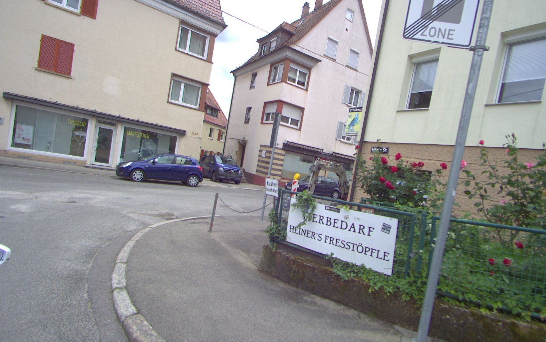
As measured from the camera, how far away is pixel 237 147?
25202 mm

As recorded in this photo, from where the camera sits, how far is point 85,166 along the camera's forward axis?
1456cm

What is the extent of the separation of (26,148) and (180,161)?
23.6ft

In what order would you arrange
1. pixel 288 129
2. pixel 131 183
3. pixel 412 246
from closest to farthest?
pixel 412 246 → pixel 131 183 → pixel 288 129

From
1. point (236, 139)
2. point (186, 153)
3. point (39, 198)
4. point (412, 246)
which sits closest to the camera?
point (412, 246)

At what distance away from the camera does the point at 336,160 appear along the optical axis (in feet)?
76.8

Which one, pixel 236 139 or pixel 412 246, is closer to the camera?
pixel 412 246

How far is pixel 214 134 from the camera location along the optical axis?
116 feet

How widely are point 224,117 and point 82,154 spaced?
24.5m

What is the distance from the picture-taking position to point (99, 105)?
1456 centimetres

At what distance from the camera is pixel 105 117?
14.6m

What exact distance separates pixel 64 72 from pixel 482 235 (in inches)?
681

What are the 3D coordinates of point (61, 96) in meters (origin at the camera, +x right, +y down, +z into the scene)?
(-10.40, -3.87, 13.73)

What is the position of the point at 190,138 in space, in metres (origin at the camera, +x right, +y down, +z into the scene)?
(-5.12, -2.32, 17.15)

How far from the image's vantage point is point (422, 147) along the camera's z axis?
7.05m

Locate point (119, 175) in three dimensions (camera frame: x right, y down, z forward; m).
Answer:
(-6.97, -0.15, 12.61)

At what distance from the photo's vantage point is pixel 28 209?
6.22 metres

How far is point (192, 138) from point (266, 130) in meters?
6.06

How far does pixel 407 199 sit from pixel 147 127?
14.5 metres

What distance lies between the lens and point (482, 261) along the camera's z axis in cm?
320

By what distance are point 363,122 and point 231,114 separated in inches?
806

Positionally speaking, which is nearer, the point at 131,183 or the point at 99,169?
the point at 131,183

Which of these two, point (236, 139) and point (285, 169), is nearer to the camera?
point (285, 169)
